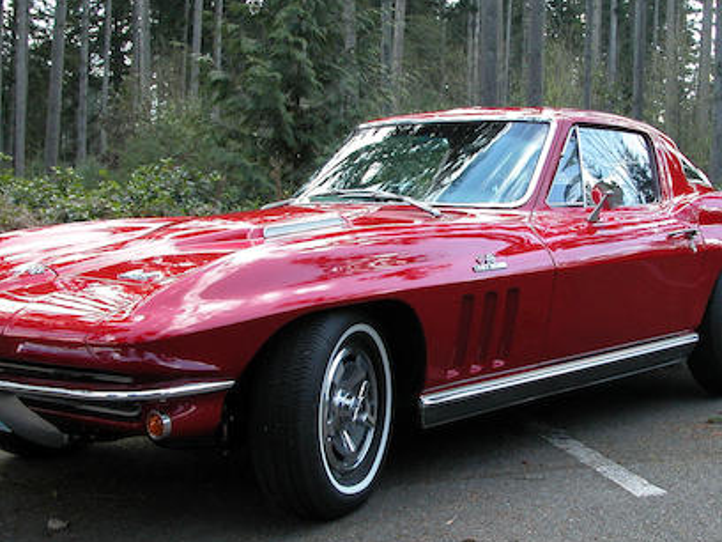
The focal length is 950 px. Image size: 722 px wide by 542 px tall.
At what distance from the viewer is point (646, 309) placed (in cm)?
438

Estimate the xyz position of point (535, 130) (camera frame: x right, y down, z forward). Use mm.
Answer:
(810, -653, 4395)

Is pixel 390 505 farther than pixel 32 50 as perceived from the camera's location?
No

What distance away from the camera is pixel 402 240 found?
11.2ft

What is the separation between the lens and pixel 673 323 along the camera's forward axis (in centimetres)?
459

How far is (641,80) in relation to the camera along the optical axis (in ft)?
105

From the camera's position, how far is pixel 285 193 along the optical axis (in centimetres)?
928

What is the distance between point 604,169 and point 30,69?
47.6m

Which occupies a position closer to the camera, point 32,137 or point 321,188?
point 321,188

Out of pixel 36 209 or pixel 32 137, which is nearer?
pixel 36 209

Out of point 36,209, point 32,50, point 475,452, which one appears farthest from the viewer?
point 32,50

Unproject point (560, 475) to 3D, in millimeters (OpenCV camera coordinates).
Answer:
(779, 800, 3669)

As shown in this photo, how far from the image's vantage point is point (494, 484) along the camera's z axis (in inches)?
141

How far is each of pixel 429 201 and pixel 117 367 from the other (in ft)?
6.03

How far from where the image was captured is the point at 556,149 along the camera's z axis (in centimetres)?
433

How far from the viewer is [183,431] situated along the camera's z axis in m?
2.78

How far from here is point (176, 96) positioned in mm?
22803

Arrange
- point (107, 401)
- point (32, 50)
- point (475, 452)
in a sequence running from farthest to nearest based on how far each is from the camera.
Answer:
point (32, 50) → point (475, 452) → point (107, 401)

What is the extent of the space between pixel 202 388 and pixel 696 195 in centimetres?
329

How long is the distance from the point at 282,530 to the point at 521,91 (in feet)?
148

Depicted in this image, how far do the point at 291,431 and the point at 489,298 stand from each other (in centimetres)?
104

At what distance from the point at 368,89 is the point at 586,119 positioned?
5755 mm

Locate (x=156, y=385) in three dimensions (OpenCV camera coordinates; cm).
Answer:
(-58, 33, 275)
